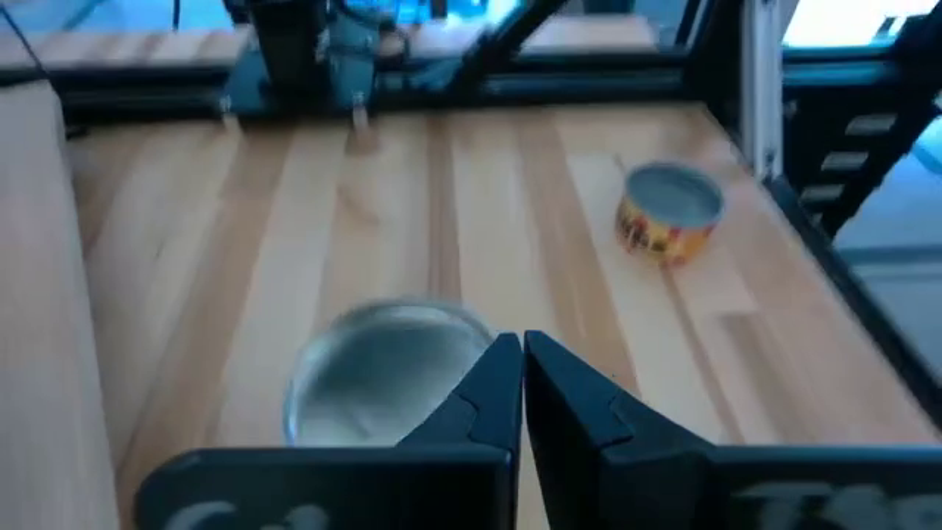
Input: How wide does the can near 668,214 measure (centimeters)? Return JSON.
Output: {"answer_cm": 5.6}
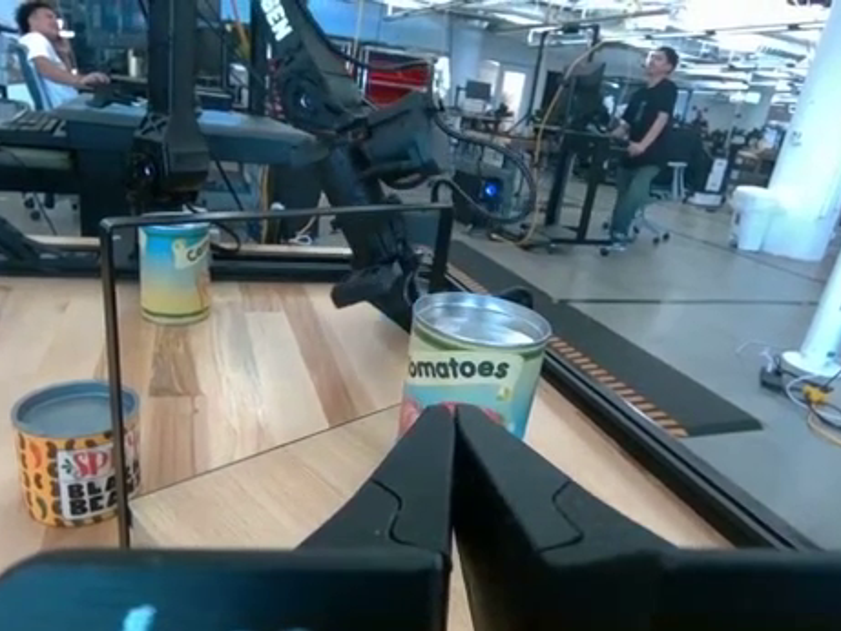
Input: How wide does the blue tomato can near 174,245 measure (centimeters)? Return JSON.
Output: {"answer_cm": 6.1}
